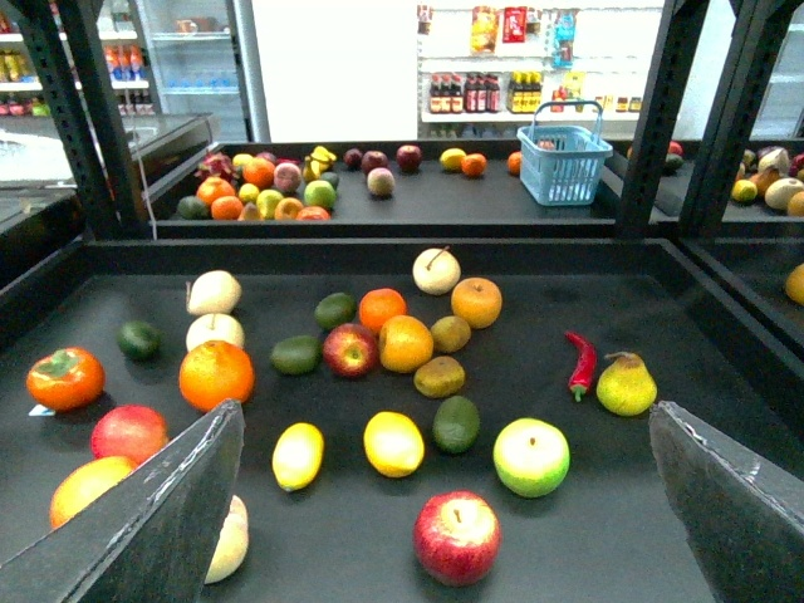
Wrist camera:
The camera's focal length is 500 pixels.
Quick check: the lemon wider than 5 cm? (yes/no) yes
Can you estimate how wide the green-yellow apple at (x=530, y=456) actually is, in centimeters? 8.3 cm
Estimate the camera's range to the avocado. Report lengths in centimeters. 60.6 cm
Does a 10 cm opening suffice to grasp the slimmer yellow oval fruit across its width? (yes/no) yes
Which is at a greater distance from the camera, the red apple at (x=455, y=537) or the lemon? the lemon
